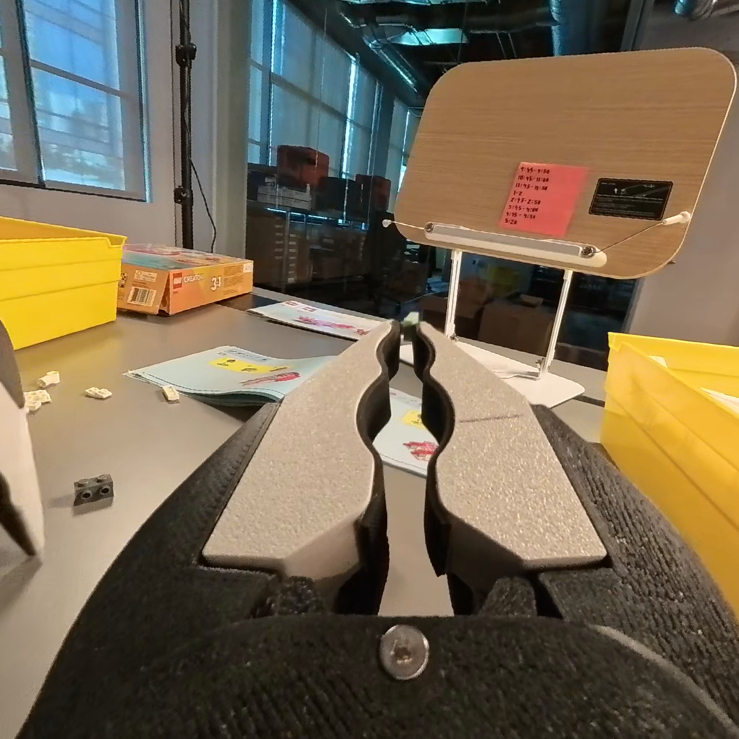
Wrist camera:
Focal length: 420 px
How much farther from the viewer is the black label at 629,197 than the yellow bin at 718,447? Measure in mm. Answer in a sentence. The offset in depth of the black label at 629,197 relative to the yellow bin at 718,447 is 202 mm.
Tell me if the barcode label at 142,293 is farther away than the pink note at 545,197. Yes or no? yes
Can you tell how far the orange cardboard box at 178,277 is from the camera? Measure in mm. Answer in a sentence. The orange cardboard box at 178,277 has a depth from the camera of 585 mm.
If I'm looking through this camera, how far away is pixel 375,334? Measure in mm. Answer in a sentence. The depth of pixel 375,334 is 123 mm.
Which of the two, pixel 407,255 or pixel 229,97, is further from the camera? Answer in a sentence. When pixel 407,255 and pixel 229,97 are compared by camera distance, the farther is pixel 407,255.
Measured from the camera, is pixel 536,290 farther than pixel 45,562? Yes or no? yes
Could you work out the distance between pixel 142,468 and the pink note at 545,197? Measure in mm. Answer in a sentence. The straight-line distance between pixel 142,468 and the pink note at 545,197 is 456 mm.
